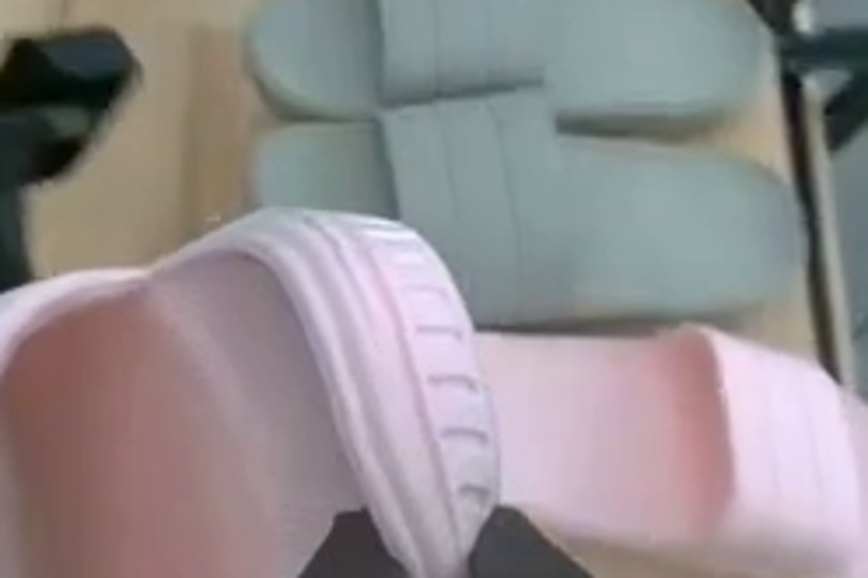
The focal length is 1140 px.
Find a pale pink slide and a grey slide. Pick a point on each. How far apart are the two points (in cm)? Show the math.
Pale pink slide: at (78, 457), depth ≈ 14.0 cm
Grey slide: at (428, 19), depth ≈ 50.3 cm
Gap across the image ≈ 17.9 cm
Depth gap = 50.3 - 14.0 = 36.3 cm
Straight-line distance = √(gap across the image² + depth gap²) = √(17.9² + 36.3²) = 40.5 cm
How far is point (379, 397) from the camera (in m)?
0.10
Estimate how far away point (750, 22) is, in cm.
56.7
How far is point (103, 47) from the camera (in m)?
0.31
